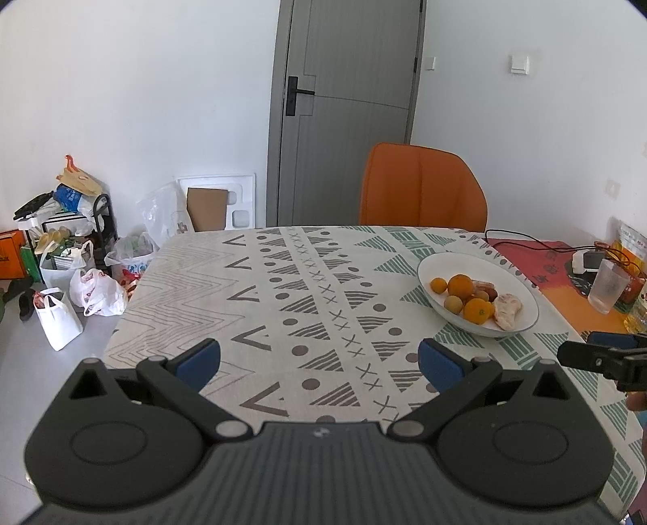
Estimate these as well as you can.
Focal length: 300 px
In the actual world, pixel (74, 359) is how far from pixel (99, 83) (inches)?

Roughly 58.9 in.

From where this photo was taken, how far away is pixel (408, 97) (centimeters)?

It's about 161.2 cm away.

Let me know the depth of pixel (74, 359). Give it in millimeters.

Its depth is about 1014 mm.

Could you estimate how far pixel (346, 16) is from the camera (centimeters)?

It's about 126.3 cm away.

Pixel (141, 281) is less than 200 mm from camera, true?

No

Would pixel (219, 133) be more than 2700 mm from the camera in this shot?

No

